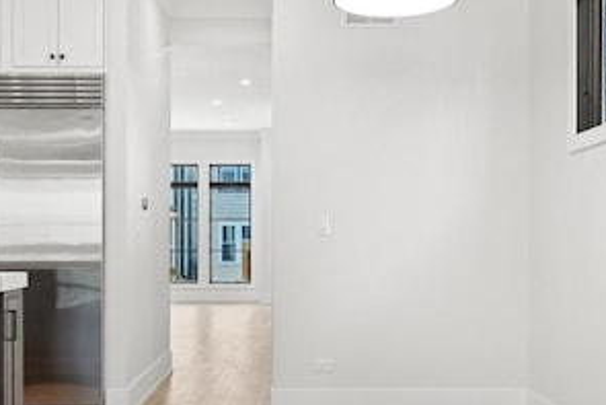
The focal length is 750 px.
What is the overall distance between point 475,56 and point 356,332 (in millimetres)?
1847

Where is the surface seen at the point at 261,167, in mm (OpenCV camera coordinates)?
(-716, -590, 13411)

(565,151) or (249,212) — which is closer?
(565,151)

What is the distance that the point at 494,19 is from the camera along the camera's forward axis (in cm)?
474

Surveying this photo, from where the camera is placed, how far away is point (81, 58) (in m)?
4.68

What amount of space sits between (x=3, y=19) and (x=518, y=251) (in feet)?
11.2

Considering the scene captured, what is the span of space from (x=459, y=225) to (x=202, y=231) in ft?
30.2

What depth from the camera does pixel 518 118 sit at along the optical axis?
470 cm

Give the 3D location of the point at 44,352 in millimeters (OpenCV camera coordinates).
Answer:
(-1586, 925, 4598)

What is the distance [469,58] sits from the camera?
15.5 feet

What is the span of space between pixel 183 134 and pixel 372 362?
948 cm

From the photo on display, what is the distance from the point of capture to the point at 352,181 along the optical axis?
15.3 feet

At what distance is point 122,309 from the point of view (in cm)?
463

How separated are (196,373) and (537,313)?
298 centimetres

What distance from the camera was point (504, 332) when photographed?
180 inches

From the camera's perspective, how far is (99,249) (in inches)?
182

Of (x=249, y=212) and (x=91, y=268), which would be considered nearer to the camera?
(x=91, y=268)

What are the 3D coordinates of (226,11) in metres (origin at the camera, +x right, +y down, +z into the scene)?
(-0.60, -1.50, 6.17)

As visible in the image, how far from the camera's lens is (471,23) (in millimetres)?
4732

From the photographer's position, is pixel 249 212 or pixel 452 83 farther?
pixel 249 212

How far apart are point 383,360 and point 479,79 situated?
183 cm
